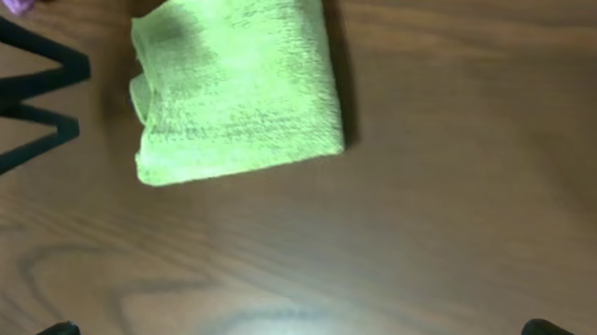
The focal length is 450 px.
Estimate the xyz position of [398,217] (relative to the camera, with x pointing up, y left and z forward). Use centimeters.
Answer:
(-3.2, -6.3, 28.1)

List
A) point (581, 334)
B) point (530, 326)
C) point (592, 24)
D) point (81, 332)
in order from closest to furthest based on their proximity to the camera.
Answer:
1. point (530, 326)
2. point (581, 334)
3. point (592, 24)
4. point (81, 332)

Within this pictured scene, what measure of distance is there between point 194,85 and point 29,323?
26.5 cm

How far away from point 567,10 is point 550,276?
0.156m

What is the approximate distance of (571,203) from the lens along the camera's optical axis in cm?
24.7

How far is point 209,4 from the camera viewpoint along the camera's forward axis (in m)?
0.303

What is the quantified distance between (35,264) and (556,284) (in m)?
0.411

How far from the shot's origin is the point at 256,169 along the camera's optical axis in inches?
12.85

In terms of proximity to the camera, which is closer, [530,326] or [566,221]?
[530,326]

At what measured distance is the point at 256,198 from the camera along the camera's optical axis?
0.322 m

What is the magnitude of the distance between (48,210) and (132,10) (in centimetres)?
19.7

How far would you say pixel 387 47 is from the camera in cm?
30.6

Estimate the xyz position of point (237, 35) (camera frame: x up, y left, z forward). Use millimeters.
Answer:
(88, 41, 300)

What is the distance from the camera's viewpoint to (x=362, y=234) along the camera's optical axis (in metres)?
0.288

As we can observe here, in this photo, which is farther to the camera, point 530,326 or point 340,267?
point 340,267

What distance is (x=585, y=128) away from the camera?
0.825 feet

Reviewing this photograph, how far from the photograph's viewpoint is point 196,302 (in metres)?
0.324

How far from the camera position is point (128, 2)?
0.411 metres

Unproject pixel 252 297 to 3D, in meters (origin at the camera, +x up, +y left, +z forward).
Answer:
(-0.091, 0.032, 0.308)

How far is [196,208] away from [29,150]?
123mm

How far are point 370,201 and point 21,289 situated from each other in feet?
1.085

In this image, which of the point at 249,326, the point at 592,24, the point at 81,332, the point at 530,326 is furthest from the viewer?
the point at 81,332

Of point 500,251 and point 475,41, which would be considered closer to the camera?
point 500,251
